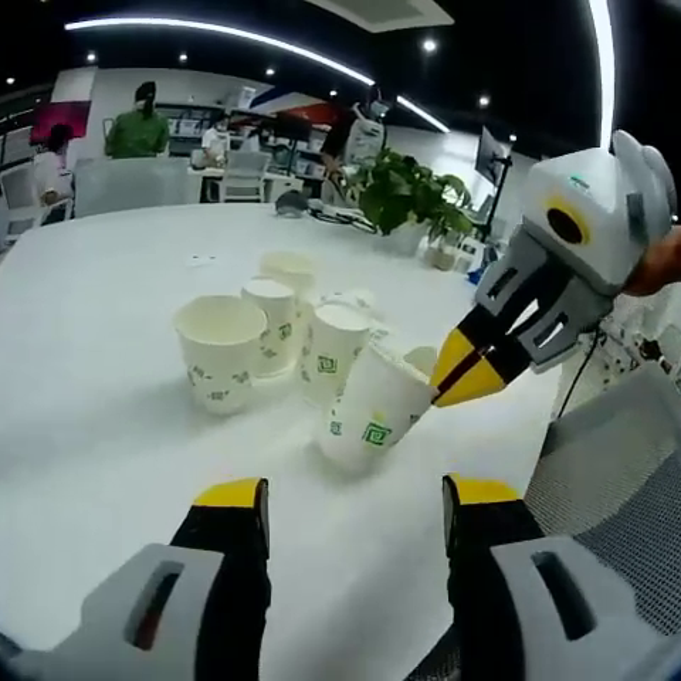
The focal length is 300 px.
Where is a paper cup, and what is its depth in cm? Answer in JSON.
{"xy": [338, 329], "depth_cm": 24.3}
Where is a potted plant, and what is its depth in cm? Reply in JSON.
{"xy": [407, 202], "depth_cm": 78.0}
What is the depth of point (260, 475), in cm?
20.2
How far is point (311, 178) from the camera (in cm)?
452.9
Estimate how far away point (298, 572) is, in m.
0.15
